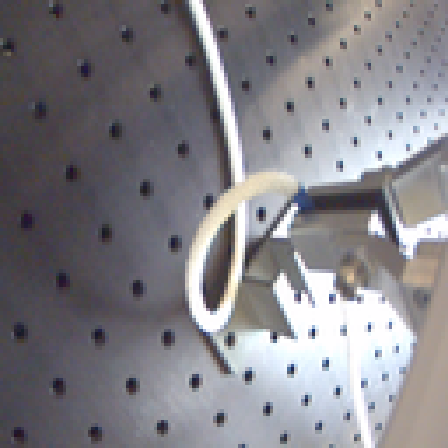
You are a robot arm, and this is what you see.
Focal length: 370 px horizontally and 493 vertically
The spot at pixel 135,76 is 0 mm above the table.
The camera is 151 mm above the table.
